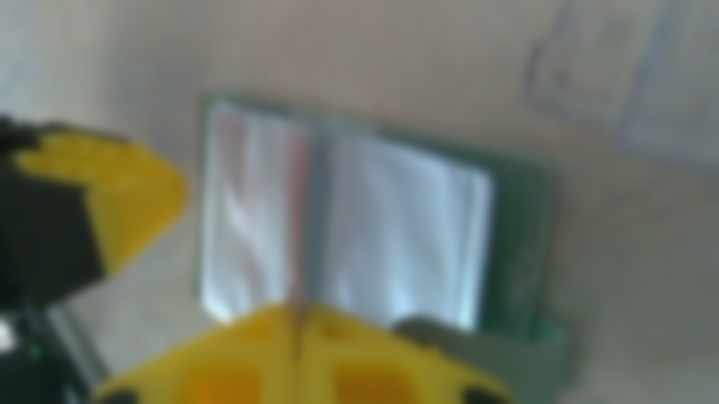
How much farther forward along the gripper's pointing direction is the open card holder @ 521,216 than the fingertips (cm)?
5.1

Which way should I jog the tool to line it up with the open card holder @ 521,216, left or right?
right

